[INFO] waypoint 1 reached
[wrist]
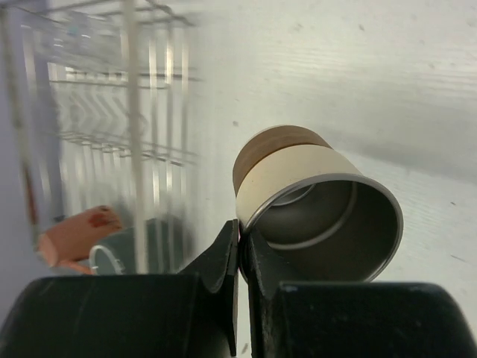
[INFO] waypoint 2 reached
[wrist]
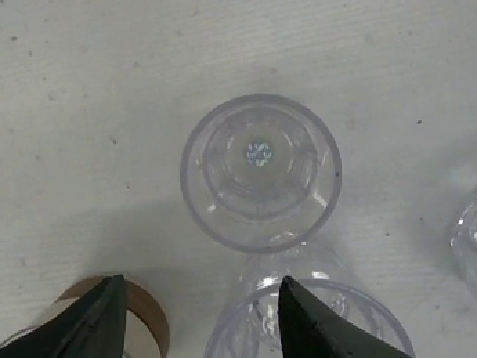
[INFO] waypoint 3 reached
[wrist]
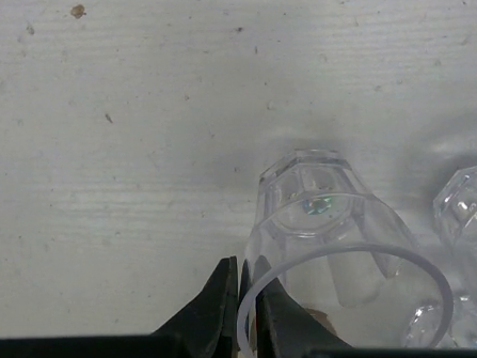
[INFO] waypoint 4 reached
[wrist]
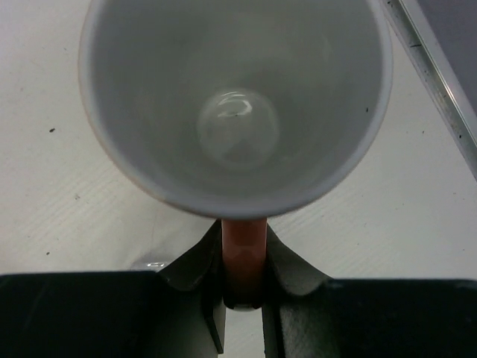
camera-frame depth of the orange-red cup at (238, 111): 15.3 centimetres
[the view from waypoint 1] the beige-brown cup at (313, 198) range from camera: 19.3 centimetres
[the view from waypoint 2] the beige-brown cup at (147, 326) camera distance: 25.9 centimetres
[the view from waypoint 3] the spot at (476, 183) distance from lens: 19.4 centimetres
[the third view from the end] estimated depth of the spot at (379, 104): 28.0 centimetres
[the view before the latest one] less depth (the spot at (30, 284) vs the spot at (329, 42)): the spot at (329, 42)
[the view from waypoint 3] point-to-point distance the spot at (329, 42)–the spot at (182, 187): 9.6 centimetres
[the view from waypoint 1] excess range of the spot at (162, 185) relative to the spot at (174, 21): 8.0 centimetres
